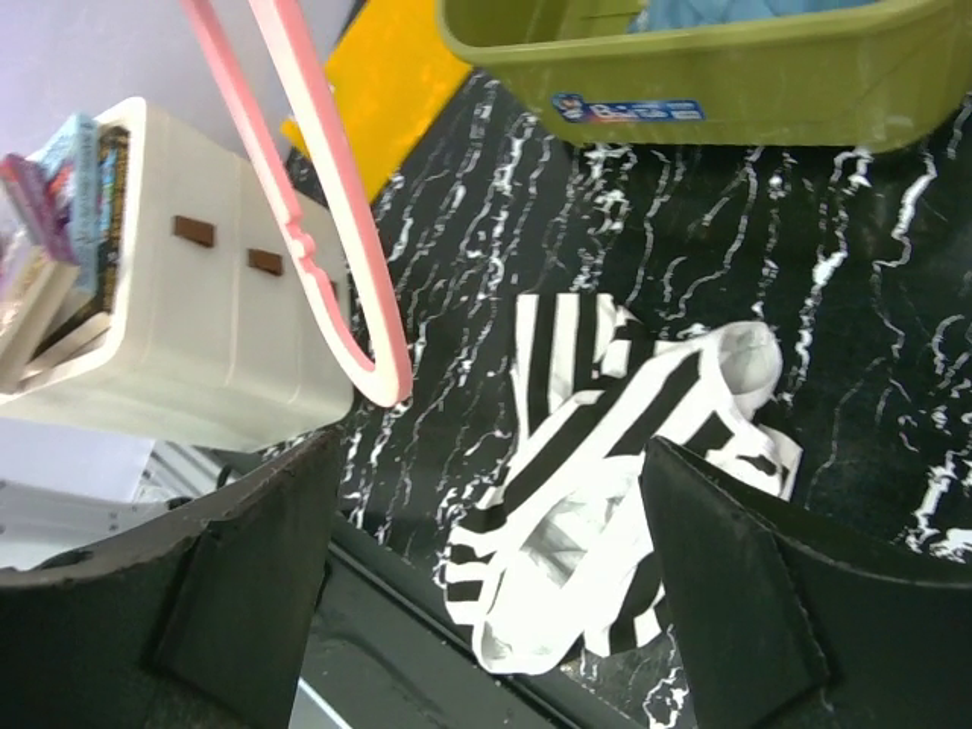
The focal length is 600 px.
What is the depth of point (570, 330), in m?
0.523
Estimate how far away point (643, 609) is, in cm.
41.4
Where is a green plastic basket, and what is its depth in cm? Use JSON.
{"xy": [869, 76], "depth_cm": 34.3}
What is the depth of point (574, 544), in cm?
45.5
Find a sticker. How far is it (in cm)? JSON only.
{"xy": [571, 107], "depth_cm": 47.8}
